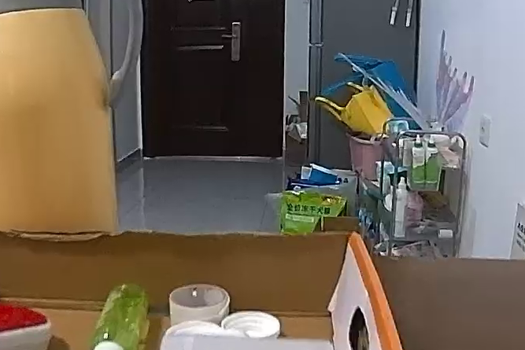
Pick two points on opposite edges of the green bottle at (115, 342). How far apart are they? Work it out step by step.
Physical span ≈ 3.3 cm
Endpoints: (94, 337), (141, 349)
Apparent span = √((141 − 94)² + (349 − 337)²) = 49 px
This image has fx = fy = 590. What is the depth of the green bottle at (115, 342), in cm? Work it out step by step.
Depth = focal length × physical span / apparent span = 590 × 3.3 / 49 = 39.7 cm
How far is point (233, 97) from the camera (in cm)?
458.2
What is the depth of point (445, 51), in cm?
227.8
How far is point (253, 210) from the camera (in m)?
3.492
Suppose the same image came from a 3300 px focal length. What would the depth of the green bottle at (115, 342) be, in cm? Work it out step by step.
Depth = focal length × physical span / apparent span = 3300 × 3.3 / 49 = 222.2 cm
